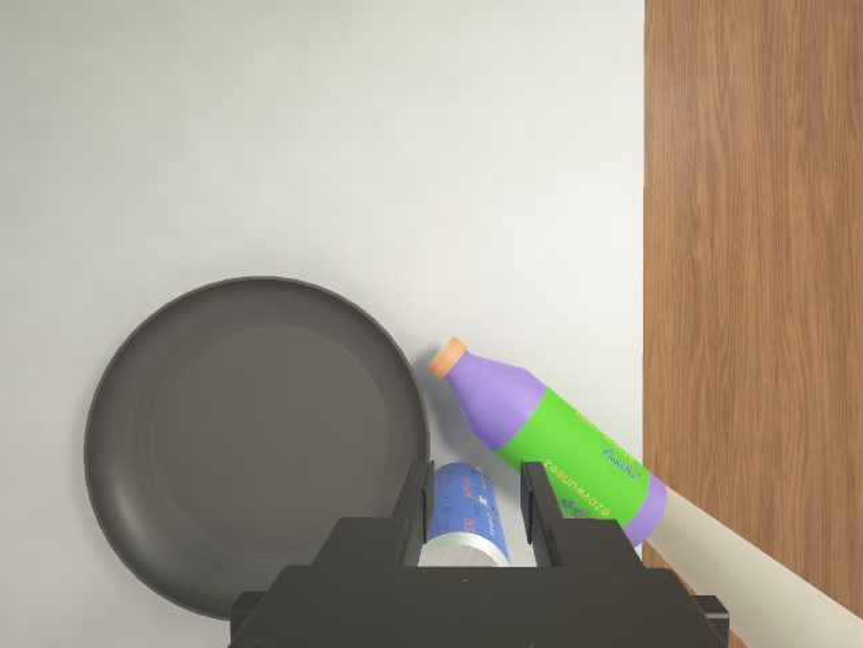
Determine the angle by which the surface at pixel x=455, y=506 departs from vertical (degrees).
0
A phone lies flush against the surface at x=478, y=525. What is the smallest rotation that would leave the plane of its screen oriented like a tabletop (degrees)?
90
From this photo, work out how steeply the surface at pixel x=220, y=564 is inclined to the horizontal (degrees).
31
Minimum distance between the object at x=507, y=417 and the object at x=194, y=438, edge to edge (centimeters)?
0.9
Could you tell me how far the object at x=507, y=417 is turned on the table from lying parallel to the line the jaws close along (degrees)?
40
